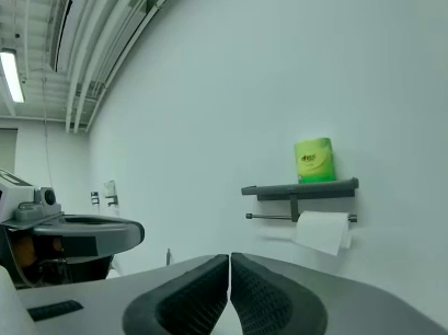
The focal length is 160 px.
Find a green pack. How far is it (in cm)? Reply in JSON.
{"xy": [313, 160], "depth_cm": 34.8}
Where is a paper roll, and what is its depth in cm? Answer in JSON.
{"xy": [323, 232], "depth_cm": 32.3}
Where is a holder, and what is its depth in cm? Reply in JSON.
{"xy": [299, 189], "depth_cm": 35.9}
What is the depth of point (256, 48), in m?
0.522
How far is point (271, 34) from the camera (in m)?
0.484
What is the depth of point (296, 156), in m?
0.387
